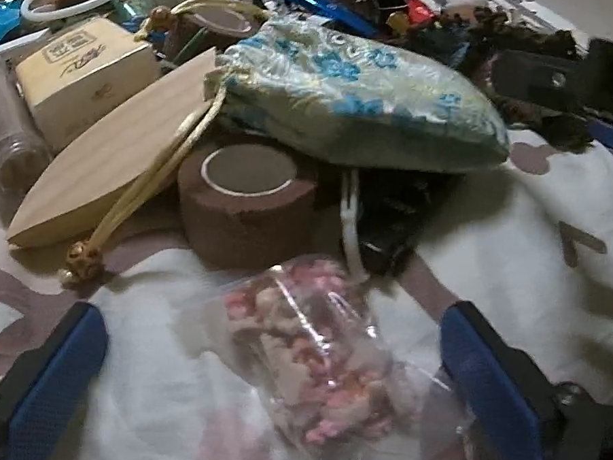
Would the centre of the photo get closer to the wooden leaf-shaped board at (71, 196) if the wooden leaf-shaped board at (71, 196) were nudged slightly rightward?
Yes.
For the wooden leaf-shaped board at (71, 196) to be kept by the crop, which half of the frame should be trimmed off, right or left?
Right.
